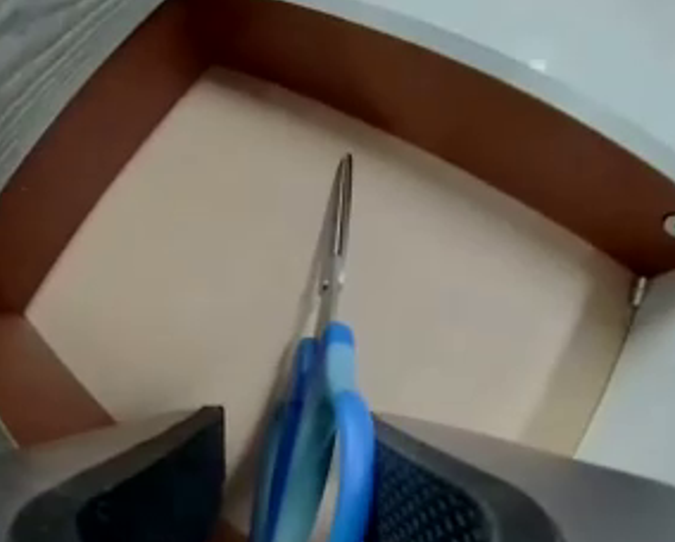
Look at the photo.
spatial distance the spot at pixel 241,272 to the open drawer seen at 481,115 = 10.9 cm
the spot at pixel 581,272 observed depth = 13.8 cm
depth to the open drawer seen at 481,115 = 11.4 cm
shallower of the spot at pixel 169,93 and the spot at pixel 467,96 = the spot at pixel 467,96
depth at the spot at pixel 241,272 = 14.5 cm
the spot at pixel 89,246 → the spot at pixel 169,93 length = 8.8 cm
